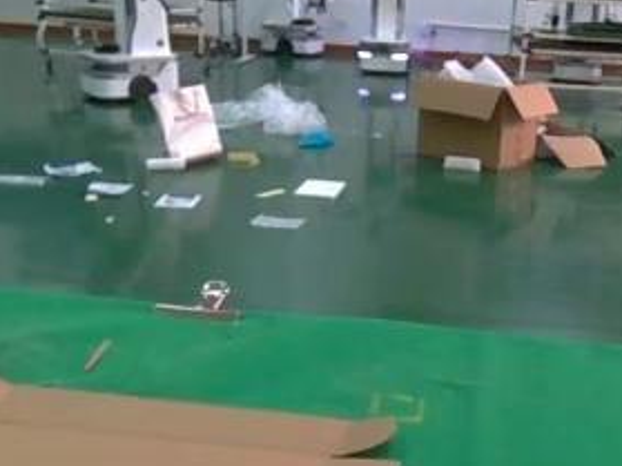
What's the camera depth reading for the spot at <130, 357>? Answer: 0.69 metres
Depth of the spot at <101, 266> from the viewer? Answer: 2.95 metres
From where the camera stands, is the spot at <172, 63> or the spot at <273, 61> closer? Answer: The spot at <172, 63>
